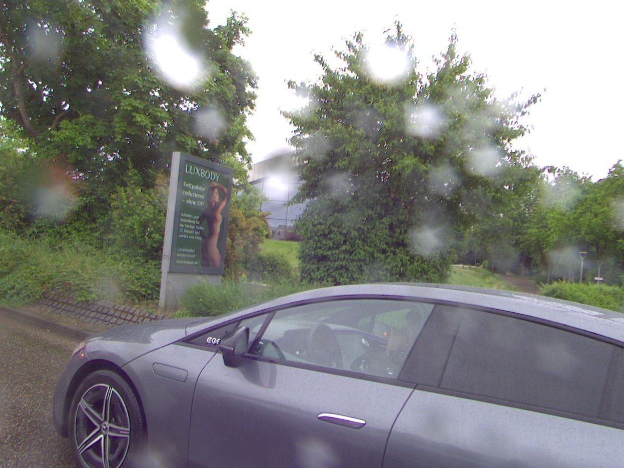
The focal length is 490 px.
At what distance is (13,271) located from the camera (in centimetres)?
939

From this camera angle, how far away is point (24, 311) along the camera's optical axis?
8045 millimetres

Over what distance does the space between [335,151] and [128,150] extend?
5.65 m

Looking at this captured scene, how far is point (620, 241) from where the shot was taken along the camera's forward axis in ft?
125

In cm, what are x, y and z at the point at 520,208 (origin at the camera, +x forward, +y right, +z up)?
(747, 312, 36)

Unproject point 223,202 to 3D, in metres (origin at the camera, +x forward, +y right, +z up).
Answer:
(9.12, -1.64, 0.56)

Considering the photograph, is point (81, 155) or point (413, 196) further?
point (81, 155)

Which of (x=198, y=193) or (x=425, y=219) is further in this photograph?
(x=198, y=193)

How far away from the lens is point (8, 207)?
11.3 meters

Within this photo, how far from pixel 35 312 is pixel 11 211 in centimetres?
442

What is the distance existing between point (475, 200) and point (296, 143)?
3019 millimetres

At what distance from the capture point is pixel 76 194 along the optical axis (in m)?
10.7

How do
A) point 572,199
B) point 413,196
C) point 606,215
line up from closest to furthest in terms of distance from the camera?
point 413,196
point 606,215
point 572,199

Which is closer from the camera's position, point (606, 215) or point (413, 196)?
point (413, 196)

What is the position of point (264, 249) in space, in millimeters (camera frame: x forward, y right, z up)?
(10986, -1082, -336)

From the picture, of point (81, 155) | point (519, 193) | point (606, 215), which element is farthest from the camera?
point (606, 215)

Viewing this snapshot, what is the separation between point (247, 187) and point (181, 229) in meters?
16.1

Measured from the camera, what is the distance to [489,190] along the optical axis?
739 cm

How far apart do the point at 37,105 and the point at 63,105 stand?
931 mm

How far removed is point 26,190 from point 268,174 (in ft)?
162

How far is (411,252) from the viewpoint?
7.61 meters

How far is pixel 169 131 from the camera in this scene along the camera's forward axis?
1075cm

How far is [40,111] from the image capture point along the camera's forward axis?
12076 mm
